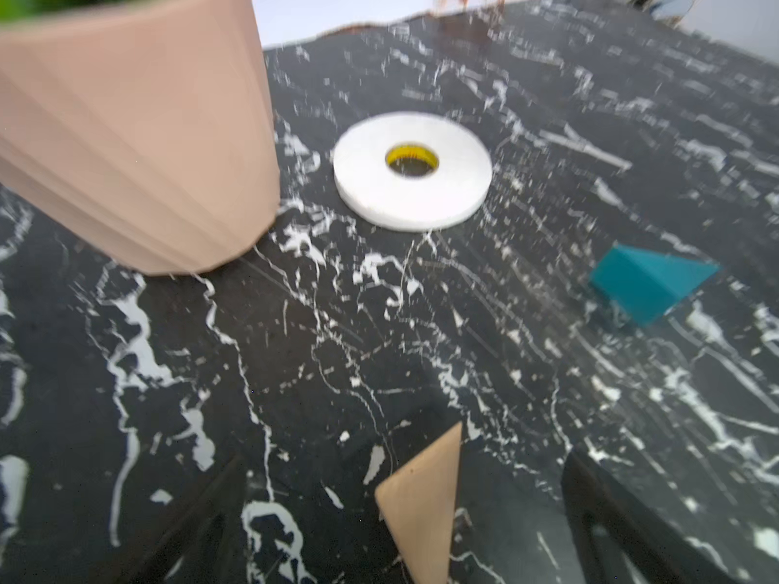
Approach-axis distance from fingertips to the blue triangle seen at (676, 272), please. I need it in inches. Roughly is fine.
Roughly 4 inches ahead of the tips.
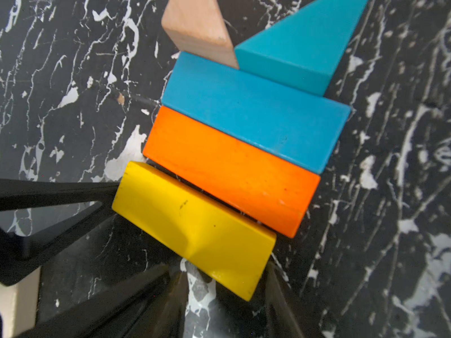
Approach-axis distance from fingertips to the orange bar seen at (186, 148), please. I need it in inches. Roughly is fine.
Roughly 1 inch ahead of the tips.
